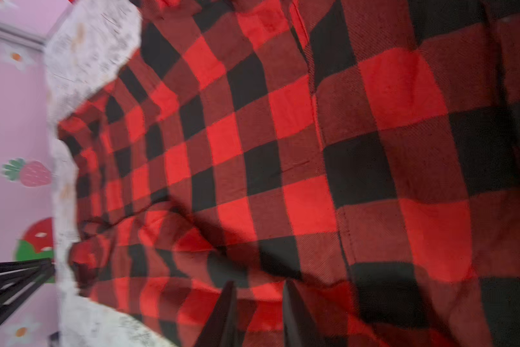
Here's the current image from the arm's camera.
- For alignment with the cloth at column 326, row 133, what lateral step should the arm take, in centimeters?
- 4.9 centimeters to the right
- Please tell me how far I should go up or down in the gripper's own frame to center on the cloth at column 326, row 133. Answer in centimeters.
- 4.0 centimeters up
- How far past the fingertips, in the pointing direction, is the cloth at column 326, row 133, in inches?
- roughly 3.4 inches
